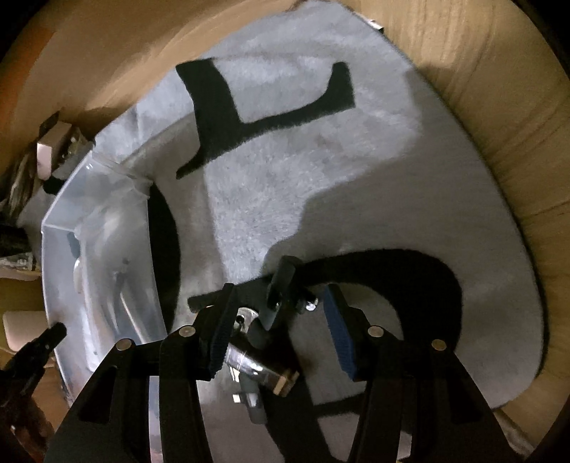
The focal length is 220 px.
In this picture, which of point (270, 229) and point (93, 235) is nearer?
point (270, 229)

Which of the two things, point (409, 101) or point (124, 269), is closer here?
point (409, 101)

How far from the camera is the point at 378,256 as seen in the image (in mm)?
121

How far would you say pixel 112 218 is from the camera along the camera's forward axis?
7.78 inches

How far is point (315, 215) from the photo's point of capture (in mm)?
135

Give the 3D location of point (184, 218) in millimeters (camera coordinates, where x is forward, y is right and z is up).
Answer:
(166, -78, 16)

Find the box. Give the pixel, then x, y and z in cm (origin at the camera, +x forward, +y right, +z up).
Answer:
(99,249), at (20.1, -21.9, -1.4)

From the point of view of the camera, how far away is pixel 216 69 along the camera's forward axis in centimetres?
16.8

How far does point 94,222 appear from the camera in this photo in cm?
19.9

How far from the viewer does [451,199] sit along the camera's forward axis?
11.1cm

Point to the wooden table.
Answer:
(516, 124)

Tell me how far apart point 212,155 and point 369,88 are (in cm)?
14.1

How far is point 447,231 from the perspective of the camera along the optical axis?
0.11 m

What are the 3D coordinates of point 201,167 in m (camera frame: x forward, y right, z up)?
(0.168, -0.065, 0.058)

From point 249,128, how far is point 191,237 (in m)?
0.10

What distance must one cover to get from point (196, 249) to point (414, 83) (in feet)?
0.75

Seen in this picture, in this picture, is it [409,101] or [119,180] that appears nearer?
[409,101]

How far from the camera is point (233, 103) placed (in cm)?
16.9

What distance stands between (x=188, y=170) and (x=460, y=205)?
8.33 inches
